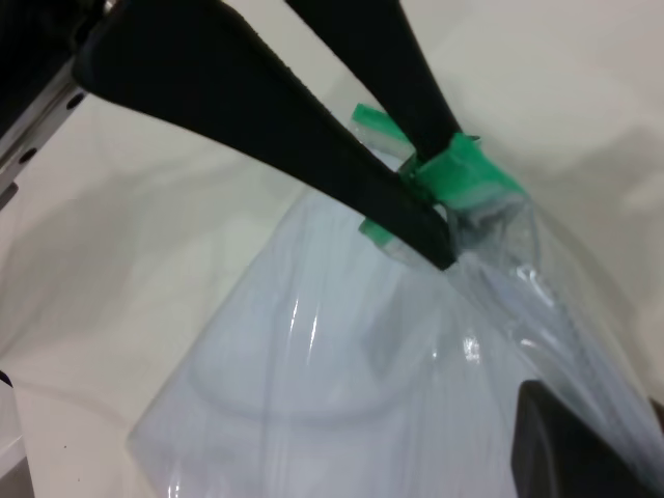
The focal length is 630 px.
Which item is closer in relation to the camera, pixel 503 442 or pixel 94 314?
pixel 503 442

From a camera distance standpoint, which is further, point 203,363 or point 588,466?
point 203,363

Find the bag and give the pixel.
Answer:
(471, 183)

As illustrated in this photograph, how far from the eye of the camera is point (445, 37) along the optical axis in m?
0.35

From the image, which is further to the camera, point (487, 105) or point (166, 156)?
point (166, 156)

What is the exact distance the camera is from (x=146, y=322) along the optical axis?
1.286 feet

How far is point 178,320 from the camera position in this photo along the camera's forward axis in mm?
379

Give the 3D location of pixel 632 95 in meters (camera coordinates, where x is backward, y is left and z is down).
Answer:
(-0.285, -0.137, -0.071)

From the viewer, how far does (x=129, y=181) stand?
450mm

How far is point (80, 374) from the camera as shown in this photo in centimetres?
40.6

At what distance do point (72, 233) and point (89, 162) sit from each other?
0.193 ft

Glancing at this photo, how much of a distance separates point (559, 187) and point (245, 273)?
0.17m

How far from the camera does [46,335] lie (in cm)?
43.6

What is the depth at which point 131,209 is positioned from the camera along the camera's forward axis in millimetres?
437

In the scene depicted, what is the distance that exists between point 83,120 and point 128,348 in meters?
0.21

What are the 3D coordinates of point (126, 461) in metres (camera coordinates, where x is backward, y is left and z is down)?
(-0.361, 0.114, 0.118)

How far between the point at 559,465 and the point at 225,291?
28.9 centimetres

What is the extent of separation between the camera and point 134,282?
1.345ft
